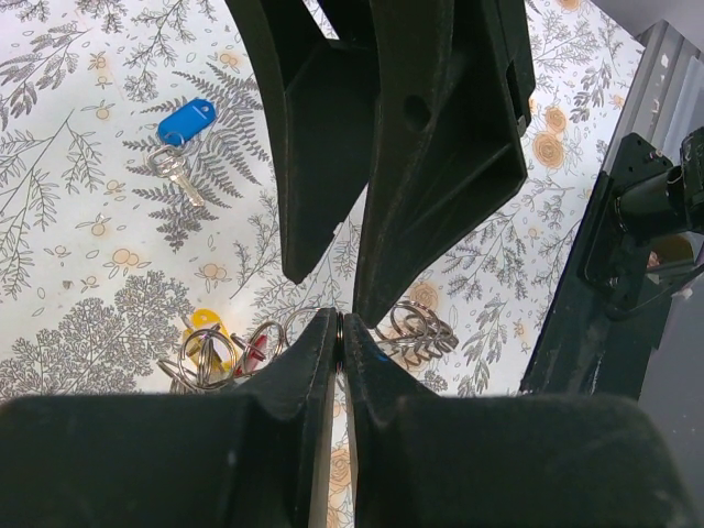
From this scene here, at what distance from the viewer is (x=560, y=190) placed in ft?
1.426

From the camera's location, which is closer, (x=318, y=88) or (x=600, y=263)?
(x=318, y=88)

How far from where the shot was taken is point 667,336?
439 mm

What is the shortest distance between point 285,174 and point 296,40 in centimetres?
4.4

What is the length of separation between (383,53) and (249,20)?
0.180 feet

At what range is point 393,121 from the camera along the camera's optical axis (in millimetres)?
115

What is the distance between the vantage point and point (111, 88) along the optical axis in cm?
31.8

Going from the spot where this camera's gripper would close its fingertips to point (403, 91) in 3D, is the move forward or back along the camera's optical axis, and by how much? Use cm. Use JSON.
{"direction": "back", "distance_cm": 4.1}

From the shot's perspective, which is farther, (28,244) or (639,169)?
(639,169)

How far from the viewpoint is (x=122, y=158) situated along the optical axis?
1.017ft

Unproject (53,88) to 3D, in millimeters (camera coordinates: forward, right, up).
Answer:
(305, -208, 128)

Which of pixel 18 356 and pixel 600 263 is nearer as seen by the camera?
pixel 18 356

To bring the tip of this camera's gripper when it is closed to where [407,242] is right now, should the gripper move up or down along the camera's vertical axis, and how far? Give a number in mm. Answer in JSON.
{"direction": "up", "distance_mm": 27}

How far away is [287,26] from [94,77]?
25.7cm

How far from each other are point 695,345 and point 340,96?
1.623 ft

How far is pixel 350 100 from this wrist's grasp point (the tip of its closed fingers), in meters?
0.081

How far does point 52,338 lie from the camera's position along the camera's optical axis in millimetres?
273

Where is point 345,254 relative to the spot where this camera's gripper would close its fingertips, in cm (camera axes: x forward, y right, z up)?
(19.8, 0.3, 2.9)

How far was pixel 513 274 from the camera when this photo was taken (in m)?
0.395

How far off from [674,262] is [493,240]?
0.230 metres

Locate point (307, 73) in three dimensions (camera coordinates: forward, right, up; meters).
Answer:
(0.142, -0.012, 0.065)

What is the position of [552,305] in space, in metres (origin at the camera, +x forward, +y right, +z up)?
(0.401, 0.196, -0.035)

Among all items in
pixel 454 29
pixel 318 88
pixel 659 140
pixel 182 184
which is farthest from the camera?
pixel 659 140

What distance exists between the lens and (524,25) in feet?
0.411

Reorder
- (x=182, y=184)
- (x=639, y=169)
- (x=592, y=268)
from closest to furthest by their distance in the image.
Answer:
(x=182, y=184)
(x=592, y=268)
(x=639, y=169)

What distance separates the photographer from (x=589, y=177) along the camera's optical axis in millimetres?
452

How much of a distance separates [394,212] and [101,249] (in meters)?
0.243
